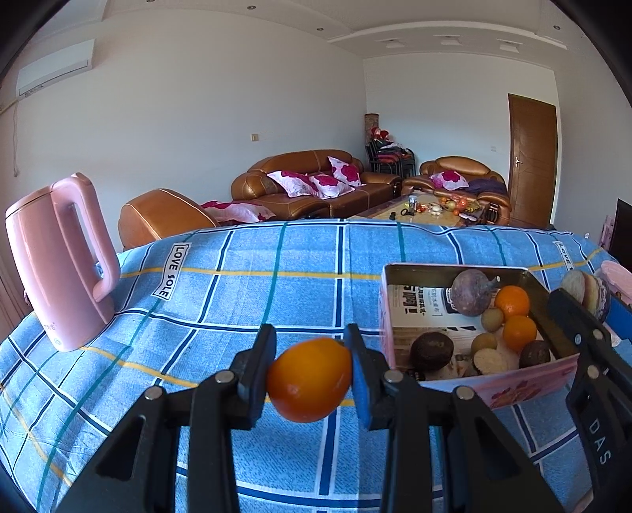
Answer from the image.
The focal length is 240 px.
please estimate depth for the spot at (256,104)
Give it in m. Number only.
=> 2.230
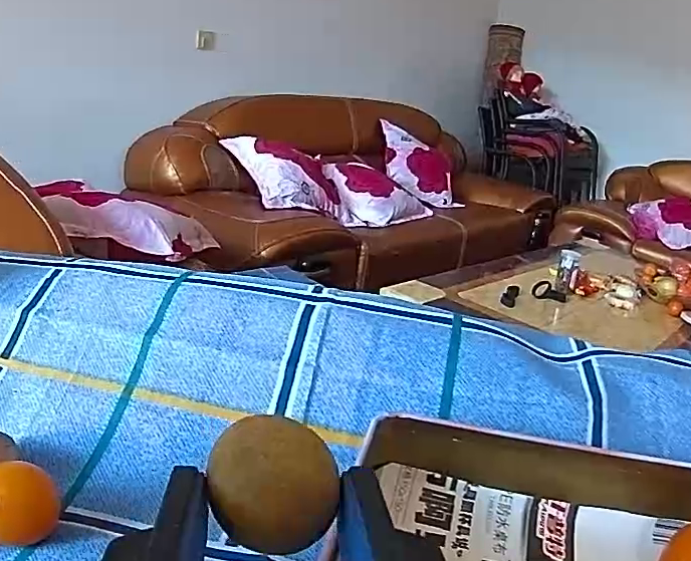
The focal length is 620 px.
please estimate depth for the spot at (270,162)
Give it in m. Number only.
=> 2.279
